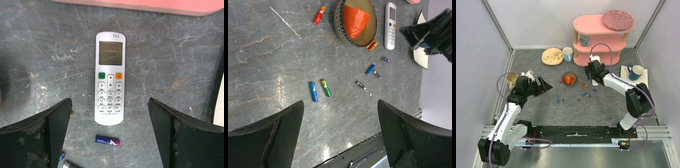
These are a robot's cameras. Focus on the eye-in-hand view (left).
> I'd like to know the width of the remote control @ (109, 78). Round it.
5 cm
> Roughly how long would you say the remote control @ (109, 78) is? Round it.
15 cm
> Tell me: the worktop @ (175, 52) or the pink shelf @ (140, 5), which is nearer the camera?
the pink shelf
